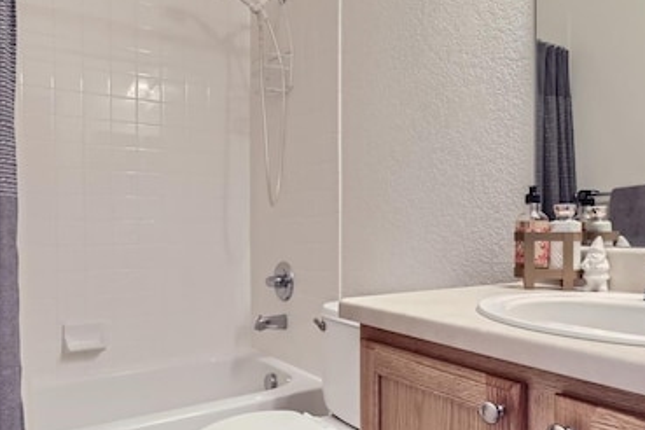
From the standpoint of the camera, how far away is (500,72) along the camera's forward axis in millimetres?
1270

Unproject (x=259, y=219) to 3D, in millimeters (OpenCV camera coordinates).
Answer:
(-276, 20, 2344)

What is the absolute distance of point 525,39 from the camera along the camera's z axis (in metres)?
1.24

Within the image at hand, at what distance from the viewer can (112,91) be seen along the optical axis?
2091mm

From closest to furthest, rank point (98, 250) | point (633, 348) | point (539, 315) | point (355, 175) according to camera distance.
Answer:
1. point (633, 348)
2. point (539, 315)
3. point (355, 175)
4. point (98, 250)

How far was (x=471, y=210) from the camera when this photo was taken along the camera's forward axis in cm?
133

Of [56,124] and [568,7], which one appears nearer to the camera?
[568,7]

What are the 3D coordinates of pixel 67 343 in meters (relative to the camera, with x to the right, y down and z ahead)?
(-0.93, 0.47, 1.95)

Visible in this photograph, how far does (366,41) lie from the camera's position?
169 centimetres

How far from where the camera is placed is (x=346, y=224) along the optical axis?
5.83ft

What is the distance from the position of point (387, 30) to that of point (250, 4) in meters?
0.73

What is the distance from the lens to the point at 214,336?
230cm

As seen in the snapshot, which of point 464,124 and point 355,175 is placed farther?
point 355,175

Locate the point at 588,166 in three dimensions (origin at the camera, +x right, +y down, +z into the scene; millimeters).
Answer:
(586, -106, 1144)

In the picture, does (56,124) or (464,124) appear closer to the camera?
(464,124)

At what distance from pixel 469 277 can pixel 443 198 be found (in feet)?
0.73

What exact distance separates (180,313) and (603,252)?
5.55ft

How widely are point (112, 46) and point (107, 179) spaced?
0.52m

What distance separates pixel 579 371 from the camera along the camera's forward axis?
560mm

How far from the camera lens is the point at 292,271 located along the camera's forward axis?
2.08 meters

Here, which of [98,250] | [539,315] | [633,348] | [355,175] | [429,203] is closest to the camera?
[633,348]

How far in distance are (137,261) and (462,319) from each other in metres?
1.67

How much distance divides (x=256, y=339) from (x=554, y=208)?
1.56 meters
